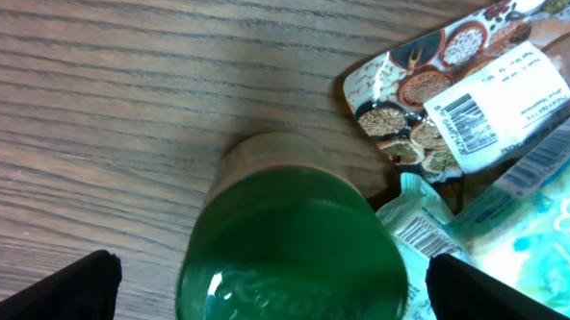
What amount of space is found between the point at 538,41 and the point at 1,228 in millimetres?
266

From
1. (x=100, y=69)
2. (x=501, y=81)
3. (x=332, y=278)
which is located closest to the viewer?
(x=332, y=278)

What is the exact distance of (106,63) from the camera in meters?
0.144

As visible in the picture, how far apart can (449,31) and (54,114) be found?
182 mm

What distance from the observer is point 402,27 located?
0.151 metres

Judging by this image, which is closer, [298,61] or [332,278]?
[332,278]

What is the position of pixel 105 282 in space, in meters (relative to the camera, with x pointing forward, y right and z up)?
(0.086, -0.050, -0.034)

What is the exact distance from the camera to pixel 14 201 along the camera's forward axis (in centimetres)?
15.8

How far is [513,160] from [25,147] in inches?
8.84

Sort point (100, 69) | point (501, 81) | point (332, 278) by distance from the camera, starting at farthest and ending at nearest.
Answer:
point (100, 69) > point (501, 81) > point (332, 278)

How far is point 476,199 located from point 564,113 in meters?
0.048

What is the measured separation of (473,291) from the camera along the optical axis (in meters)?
0.077

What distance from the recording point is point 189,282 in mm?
78

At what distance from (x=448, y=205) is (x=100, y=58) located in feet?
0.563

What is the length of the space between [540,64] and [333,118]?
0.086 m

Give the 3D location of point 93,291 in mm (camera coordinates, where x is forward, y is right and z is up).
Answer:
(80, -50, -34)

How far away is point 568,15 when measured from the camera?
0.408 feet

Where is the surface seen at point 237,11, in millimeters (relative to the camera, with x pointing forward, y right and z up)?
(143, -22, 69)

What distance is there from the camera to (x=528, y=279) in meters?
0.111

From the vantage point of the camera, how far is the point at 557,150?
110 mm

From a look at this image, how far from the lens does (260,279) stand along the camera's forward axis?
7.7 cm

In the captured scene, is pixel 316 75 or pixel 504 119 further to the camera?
pixel 316 75

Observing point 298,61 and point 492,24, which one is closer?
point 492,24
